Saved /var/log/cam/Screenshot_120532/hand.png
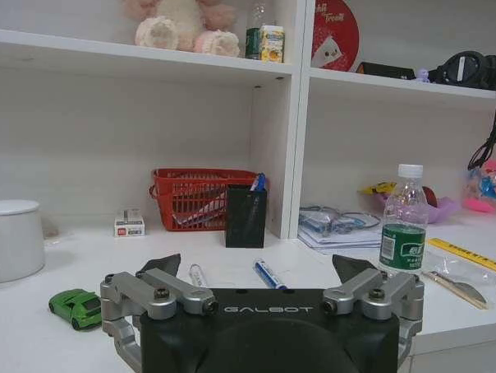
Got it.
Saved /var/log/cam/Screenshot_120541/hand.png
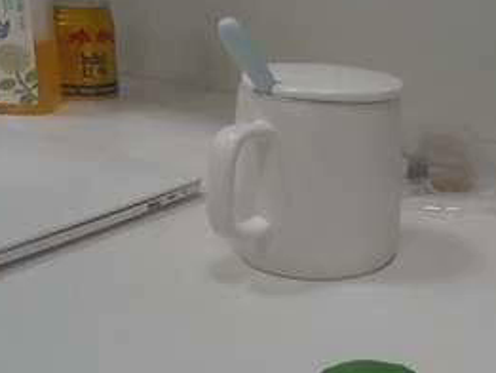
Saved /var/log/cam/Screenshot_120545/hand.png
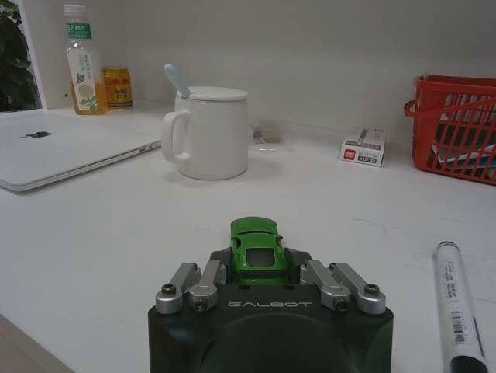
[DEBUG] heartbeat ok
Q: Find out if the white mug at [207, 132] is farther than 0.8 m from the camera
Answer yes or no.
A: No
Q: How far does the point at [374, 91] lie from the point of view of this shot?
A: The range from the camera to the point at [374, 91] is 0.550 m.
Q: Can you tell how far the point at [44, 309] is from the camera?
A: The estimated depth of the point at [44, 309] from the camera is 0.175 m.
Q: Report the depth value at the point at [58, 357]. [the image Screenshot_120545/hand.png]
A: The point at [58, 357] appears at a camera distance of 0.149 m.
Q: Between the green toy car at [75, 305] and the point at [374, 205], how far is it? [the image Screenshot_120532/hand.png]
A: Straight-line distance, the point at [374, 205] to the green toy car at [75, 305]: 0.888 m.
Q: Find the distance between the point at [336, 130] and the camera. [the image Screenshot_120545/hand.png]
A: The point at [336, 130] sits 0.606 m from the camera.
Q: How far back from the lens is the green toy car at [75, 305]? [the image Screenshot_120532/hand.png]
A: The distance from the camera to the green toy car at [75, 305] comes out to 0.332 m.
